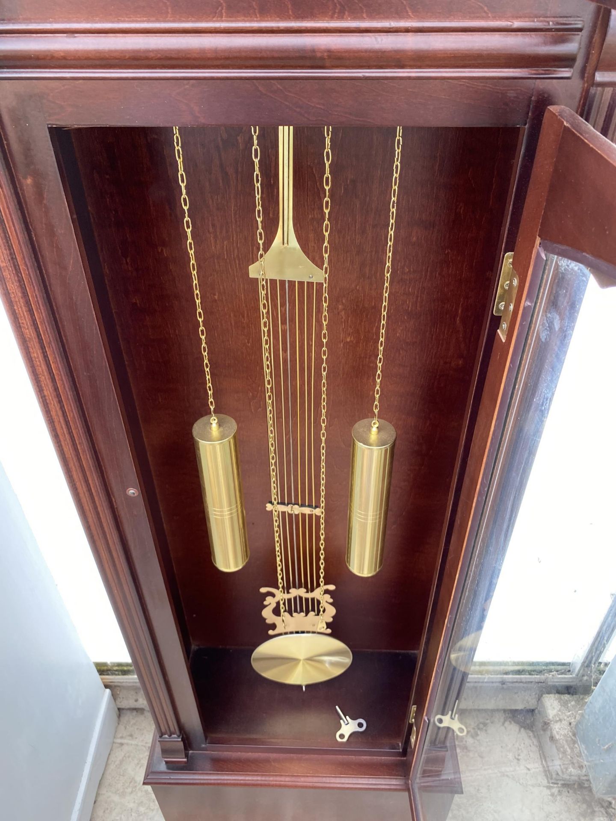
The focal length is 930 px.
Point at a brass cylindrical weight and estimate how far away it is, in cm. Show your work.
Pixel: (222, 491)
Edges: (210, 417), (232, 570)
Apparent size = sqrt((232 - 210)**2 + (570 - 417)**2) = 155 px
Real size ~ 19.9 cm
Depth = focal length * real size / apparent size = 930 * 19.9 / 155 = 119.4 cm
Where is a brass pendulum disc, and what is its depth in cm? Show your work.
Pixel: (301, 658)
Edges: (250, 660), (352, 657)
Apparent size = sqrt((352 - 250)**2 + (660 - 657)**2) = 102 px
Real size ~ 16.6 cm
Depth = focal length * real size / apparent size = 930 * 16.6 / 102 = 151.4 cm
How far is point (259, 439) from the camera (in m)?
1.34
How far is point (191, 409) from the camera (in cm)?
131.3
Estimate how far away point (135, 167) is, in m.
1.08
